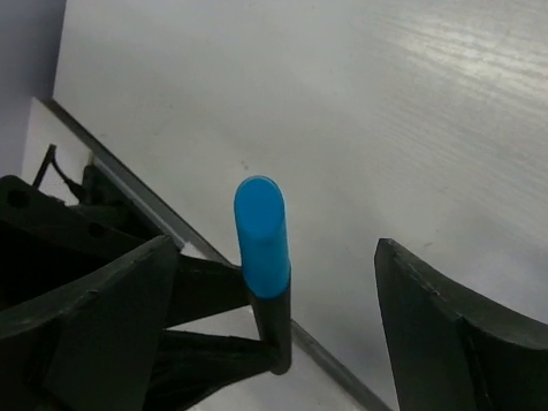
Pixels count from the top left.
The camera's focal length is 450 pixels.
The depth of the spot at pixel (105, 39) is 51.3 centimetres.
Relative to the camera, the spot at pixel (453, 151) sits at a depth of 25.0 centimetres.
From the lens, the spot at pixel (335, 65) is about 30.0 centimetres away.
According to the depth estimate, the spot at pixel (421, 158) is 26.3 centimetres from the camera.
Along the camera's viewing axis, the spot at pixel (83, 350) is 8.6 centimetres out.
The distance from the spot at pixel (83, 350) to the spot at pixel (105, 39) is 50.4 centimetres.
